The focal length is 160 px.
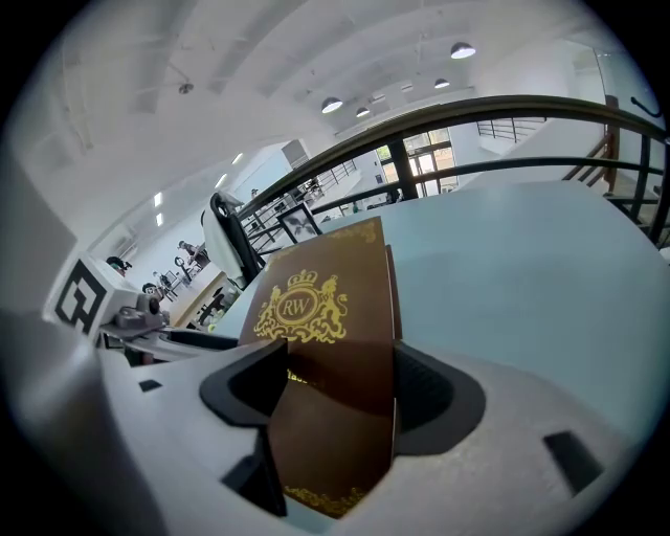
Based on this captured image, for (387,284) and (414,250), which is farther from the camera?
(414,250)

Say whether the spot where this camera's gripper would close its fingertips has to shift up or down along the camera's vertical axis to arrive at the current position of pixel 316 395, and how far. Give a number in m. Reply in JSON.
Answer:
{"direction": "down", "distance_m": 0.042}

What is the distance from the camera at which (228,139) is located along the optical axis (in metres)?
2.364

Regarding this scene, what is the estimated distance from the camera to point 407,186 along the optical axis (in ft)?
1.833

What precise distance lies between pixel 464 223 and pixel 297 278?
1.242 ft

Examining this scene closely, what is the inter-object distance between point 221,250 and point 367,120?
685.5cm

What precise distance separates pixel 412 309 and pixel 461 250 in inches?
6.16

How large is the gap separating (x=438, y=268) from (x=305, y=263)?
9.21 inches

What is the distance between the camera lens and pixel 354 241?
147mm

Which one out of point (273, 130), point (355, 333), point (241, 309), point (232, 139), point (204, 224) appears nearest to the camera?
point (355, 333)

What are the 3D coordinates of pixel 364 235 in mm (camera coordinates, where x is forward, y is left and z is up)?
(147, -26, 26)

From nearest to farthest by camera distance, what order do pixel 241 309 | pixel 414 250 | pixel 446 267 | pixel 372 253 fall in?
pixel 372 253
pixel 446 267
pixel 414 250
pixel 241 309

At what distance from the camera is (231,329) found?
1.281 ft

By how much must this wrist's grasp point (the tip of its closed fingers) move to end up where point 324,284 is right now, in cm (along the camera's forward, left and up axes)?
(2.7, 0.5, 3.4)

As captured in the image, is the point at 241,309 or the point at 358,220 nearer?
the point at 241,309

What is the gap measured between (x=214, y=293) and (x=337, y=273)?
47.57 inches

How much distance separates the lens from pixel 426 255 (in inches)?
11.32

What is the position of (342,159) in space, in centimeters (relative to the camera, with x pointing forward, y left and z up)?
(58.5, -2.2, 42.6)

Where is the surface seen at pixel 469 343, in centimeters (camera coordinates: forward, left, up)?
(14.5, -16.0, -10.0)

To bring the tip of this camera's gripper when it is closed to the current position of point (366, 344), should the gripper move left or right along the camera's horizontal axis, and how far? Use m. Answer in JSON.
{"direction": "right", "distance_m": 0.027}

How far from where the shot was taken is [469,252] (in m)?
0.240

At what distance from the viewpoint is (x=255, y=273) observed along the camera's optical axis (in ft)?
2.662

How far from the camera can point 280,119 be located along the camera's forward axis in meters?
3.248

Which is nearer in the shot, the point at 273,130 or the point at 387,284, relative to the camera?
the point at 387,284

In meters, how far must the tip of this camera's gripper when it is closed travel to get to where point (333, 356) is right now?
0.015

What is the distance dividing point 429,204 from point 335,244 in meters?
0.426

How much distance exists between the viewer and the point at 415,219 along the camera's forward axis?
0.402m
